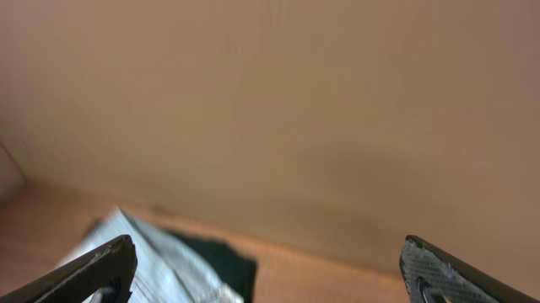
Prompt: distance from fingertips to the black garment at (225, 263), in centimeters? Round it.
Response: About 34 cm.

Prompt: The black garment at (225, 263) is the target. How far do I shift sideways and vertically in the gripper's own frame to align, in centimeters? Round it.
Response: Left by 6 cm, down by 25 cm.

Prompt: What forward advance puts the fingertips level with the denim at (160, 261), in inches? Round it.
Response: About 8 in.

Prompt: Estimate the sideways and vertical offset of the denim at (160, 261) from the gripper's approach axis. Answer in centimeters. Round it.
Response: Left by 15 cm, down by 23 cm.

